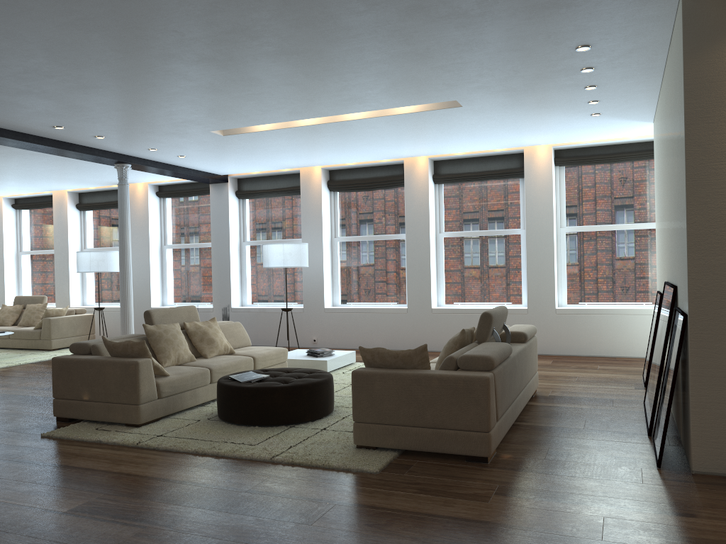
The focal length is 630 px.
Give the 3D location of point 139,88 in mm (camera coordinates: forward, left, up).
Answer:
(5689, 2024, 1658)

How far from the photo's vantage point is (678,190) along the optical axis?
4.43m

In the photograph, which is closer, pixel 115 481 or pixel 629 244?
pixel 115 481

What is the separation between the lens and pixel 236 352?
23.6 ft

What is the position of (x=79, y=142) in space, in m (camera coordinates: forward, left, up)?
(7.95, 3.58, 1.64)

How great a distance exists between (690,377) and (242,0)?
3632 mm

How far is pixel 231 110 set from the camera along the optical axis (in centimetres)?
652

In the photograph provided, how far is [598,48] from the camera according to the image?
4906mm

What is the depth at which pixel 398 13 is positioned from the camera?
413 cm

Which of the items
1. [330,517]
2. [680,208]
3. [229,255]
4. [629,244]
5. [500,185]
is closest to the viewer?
[330,517]

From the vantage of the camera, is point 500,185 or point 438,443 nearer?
point 438,443

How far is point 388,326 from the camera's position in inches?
394

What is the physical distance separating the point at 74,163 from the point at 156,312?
4.11m

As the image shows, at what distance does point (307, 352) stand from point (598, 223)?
459 cm

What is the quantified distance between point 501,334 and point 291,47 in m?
3.16

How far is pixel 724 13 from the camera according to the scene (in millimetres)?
3805

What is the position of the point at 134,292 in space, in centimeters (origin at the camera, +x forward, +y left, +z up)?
(1197, 435, -38)

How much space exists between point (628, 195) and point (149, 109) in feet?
21.4

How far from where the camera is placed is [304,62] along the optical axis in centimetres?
508

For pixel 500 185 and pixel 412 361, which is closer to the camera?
pixel 412 361

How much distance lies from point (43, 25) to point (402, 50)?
99.3 inches

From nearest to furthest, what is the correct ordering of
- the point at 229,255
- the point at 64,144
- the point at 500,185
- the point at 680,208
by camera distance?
1. the point at 680,208
2. the point at 64,144
3. the point at 500,185
4. the point at 229,255

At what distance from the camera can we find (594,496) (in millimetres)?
3566
